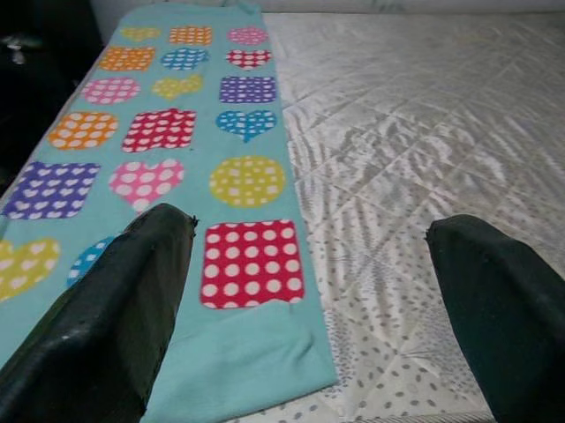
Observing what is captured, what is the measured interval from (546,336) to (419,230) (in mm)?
515

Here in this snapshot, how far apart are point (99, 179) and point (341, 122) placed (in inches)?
19.08

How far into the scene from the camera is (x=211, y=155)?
66.6 cm

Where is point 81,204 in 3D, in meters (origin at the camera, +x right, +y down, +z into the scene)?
(-0.318, -0.005, 0.569)

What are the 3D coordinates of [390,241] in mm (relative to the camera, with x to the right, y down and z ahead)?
(162, 50, 529)

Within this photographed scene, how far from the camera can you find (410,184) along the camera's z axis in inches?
24.50

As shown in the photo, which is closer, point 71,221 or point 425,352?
point 425,352

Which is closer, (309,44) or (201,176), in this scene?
(201,176)

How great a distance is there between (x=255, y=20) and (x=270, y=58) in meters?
0.28

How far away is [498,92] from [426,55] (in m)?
0.24

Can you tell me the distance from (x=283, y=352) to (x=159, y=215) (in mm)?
358

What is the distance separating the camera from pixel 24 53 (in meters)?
1.01

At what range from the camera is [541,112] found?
0.81 meters

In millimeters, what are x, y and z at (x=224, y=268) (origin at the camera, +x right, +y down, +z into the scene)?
(-77, 83, 489)

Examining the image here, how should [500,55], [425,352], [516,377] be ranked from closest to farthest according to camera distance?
[516,377]
[425,352]
[500,55]

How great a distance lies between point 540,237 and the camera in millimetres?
539

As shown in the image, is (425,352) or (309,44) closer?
(425,352)

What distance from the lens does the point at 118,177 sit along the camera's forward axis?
61.8 cm

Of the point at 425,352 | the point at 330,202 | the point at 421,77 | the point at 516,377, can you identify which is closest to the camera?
the point at 516,377

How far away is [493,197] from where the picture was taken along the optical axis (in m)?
0.60

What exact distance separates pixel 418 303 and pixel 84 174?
570mm

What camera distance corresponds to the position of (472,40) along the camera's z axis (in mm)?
1131

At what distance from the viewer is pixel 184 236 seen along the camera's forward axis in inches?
3.62
